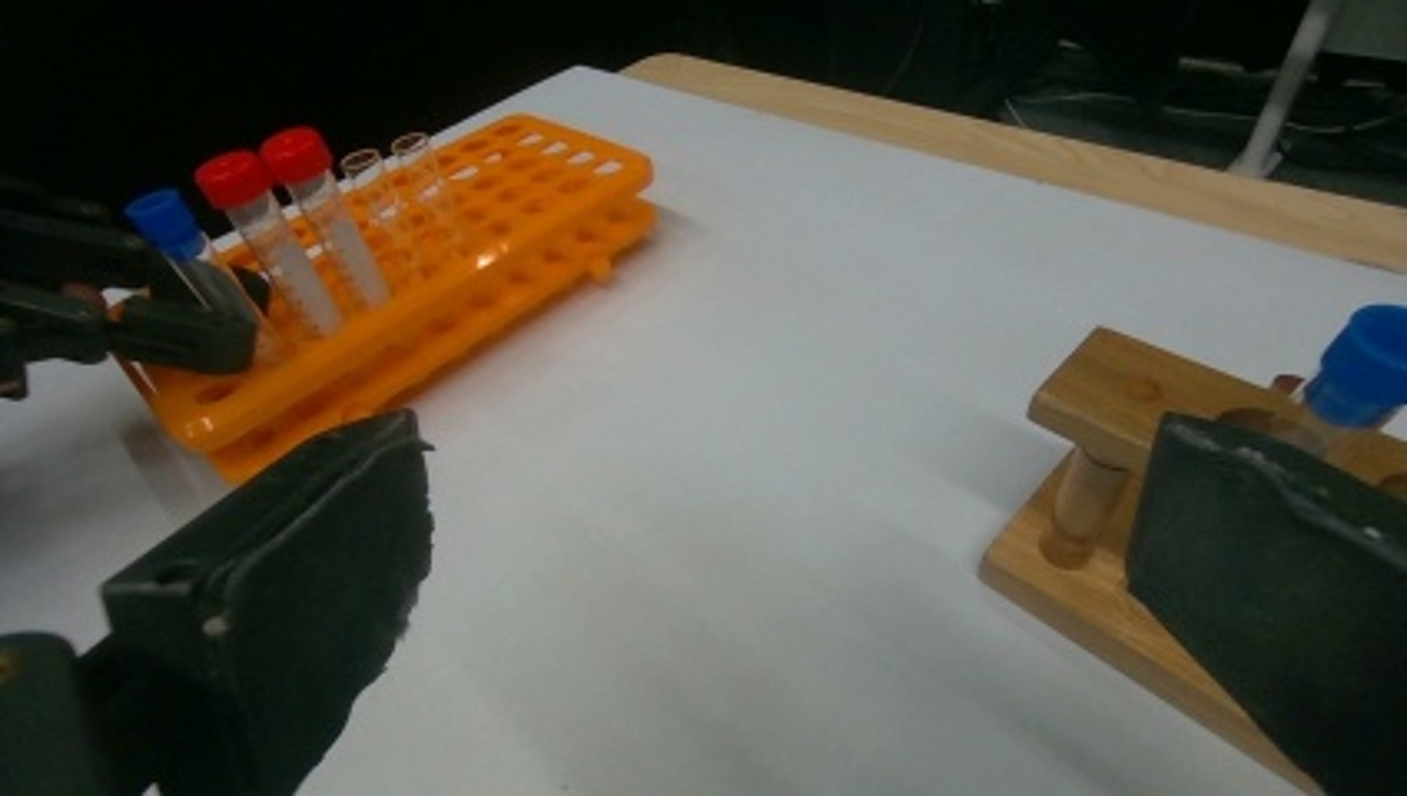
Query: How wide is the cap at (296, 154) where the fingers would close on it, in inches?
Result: About 0.7 inches.
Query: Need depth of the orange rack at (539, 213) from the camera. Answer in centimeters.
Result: It's about 34.2 centimeters away.
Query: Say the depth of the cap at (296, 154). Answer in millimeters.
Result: The cap at (296, 154) sits about 250 millimeters away.
